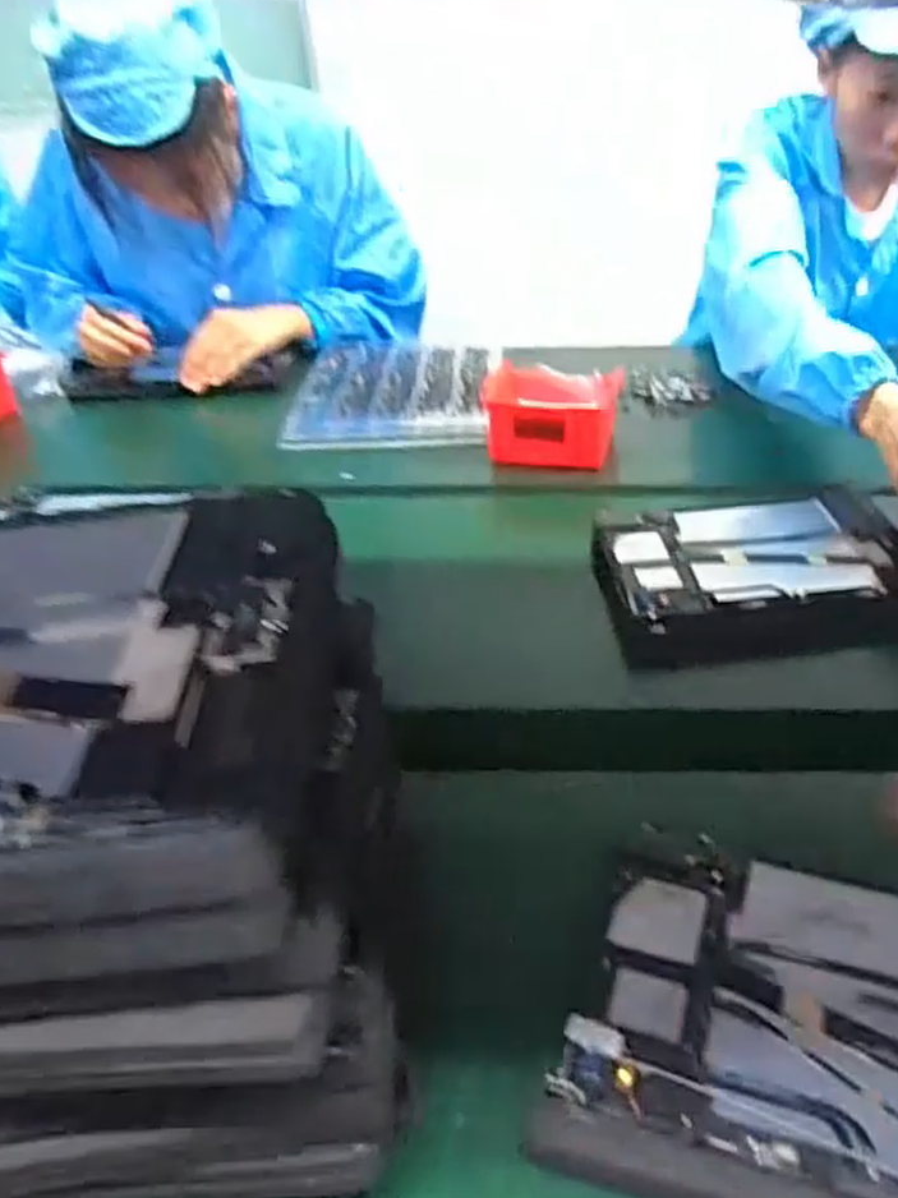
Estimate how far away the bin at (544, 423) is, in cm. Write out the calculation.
Edges: (481, 402), (619, 402)
Real span: about 13.8 cm
Span in the image = 619 - 481 = 138 px
Focal length: about 900 px
Distance = focal length * real span / span in the image = 900 * 13.8 / 138 = 90.0 cm
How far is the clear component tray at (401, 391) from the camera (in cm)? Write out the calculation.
Edges: (280, 427), (486, 420)
Real span: about 23.4 cm
Span in the image = sqrt((486 - 280)^2 + (427 - 420)^2) = 206 px
Distance = focal length * real span / span in the image = 900 * 23.4 / 206 = 102.2 cm
